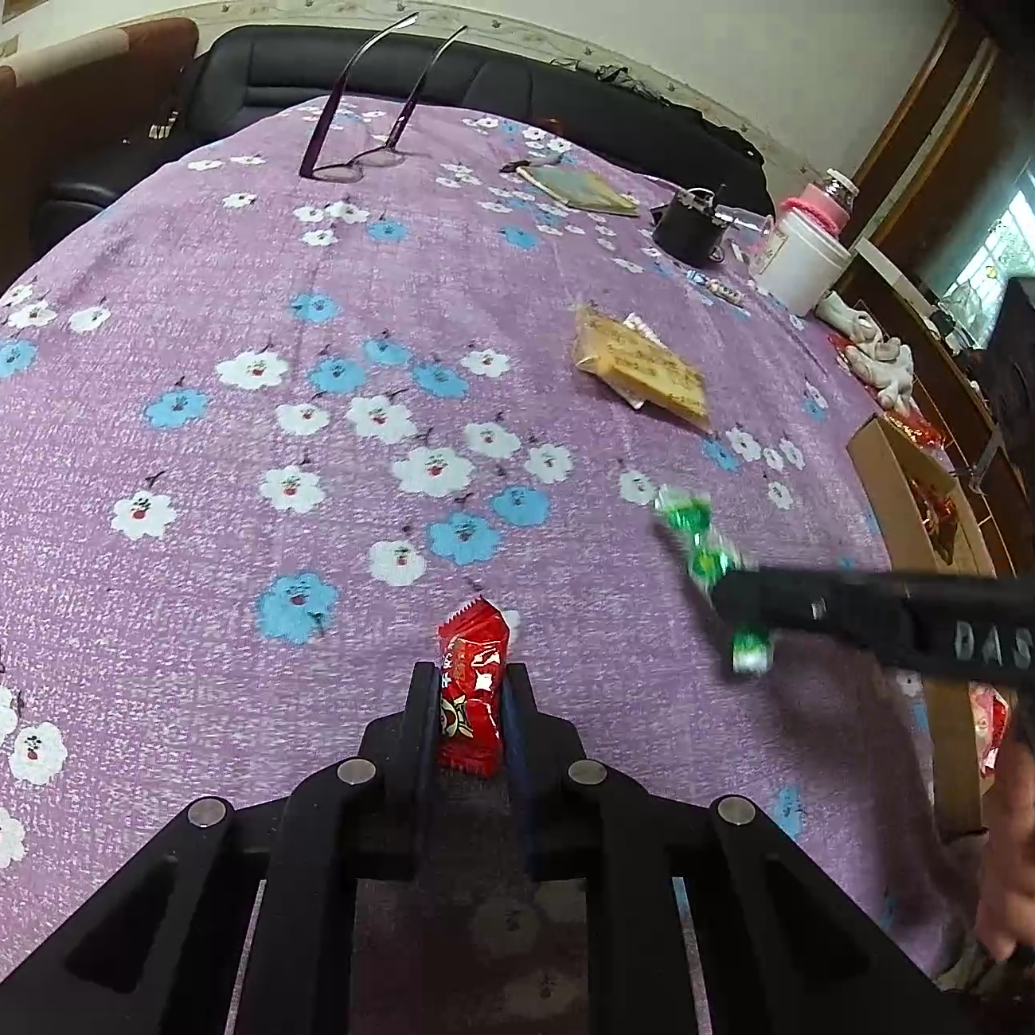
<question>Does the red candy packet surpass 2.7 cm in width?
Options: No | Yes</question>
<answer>No</answer>
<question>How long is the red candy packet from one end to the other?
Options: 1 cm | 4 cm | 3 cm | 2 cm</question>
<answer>4 cm</answer>
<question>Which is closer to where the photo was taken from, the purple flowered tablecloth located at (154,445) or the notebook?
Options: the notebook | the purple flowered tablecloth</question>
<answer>the purple flowered tablecloth</answer>
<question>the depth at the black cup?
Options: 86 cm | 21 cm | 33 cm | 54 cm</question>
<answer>33 cm</answer>
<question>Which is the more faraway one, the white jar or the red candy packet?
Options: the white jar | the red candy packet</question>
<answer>the white jar</answer>
